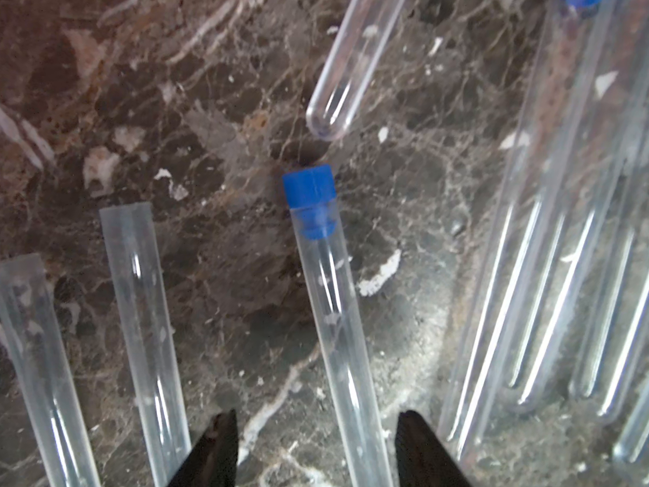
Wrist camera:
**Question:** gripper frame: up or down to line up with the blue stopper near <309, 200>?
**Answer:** Up.

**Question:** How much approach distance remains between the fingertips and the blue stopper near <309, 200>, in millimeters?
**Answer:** ~36 mm.

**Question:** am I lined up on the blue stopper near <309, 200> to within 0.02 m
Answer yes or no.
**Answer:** No.

